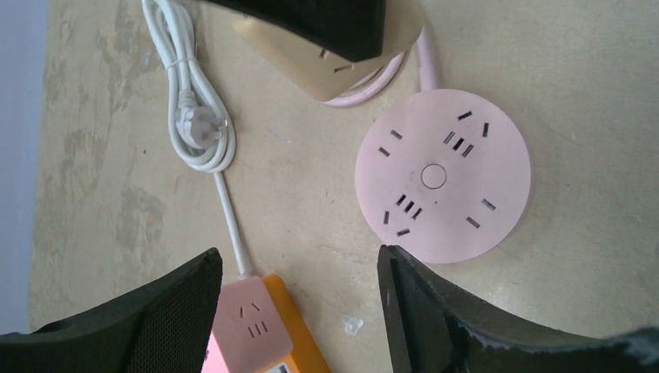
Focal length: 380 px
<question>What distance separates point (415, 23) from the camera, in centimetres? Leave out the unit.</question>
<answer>14.6</answer>
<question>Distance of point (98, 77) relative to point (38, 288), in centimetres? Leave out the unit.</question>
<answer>32.1</answer>
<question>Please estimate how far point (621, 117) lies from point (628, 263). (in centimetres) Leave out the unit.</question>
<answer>7.6</answer>
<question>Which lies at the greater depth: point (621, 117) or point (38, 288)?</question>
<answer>point (38, 288)</answer>
